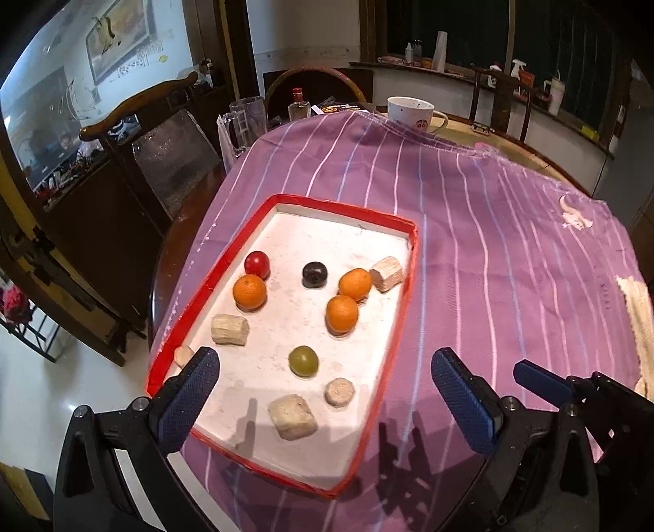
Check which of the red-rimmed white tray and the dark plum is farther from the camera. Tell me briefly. The red-rimmed white tray is deeper.
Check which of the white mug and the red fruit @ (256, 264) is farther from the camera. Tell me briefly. The white mug is deeper.
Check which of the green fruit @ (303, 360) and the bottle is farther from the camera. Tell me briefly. The bottle is deeper.
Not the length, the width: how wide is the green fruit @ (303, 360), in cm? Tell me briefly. About 2.6 cm.
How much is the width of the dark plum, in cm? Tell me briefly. I'd estimate 2.7 cm.
